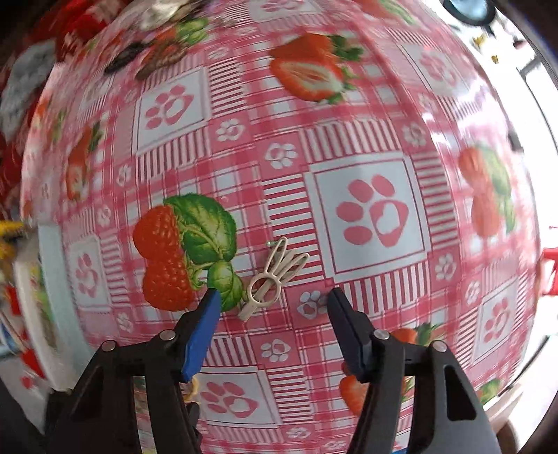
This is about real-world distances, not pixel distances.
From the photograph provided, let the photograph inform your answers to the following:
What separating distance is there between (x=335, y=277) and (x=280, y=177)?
68mm

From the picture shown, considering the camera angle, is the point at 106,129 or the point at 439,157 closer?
the point at 439,157

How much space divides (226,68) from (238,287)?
6.66 inches

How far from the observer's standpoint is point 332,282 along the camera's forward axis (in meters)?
0.123

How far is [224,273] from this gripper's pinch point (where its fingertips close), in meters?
0.035

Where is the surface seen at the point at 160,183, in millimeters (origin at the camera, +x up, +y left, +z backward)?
(39, 81, -137)

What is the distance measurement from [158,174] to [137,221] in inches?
1.53

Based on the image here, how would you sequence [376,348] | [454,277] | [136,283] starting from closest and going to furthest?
1. [376,348]
2. [454,277]
3. [136,283]

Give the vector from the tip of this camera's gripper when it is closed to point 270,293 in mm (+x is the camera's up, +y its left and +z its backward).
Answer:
(3, 3, 2)

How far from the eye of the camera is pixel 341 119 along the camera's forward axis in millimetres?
120

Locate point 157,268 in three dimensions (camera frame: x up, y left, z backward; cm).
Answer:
(-2.1, 8.3, -13.7)

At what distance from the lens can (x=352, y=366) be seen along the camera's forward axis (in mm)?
70

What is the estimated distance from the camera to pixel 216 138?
13.1 centimetres

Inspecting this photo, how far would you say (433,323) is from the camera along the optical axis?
0.370ft

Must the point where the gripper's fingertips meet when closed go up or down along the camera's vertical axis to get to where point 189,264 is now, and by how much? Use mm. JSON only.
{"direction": "up", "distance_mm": 20}

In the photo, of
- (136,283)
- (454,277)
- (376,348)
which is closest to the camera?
(376,348)

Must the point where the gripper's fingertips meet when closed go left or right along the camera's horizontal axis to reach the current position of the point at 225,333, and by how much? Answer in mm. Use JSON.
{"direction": "left", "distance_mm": 33}

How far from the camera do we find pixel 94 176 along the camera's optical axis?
147mm

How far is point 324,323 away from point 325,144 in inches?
4.37

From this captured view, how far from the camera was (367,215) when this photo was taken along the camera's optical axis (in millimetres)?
119

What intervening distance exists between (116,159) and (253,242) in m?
0.147

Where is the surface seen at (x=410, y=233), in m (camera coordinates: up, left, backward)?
(0.003, -0.086, -0.115)

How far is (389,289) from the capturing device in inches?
4.61

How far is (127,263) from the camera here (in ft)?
0.462

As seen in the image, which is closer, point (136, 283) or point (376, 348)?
point (376, 348)

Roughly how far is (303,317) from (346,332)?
4.3cm
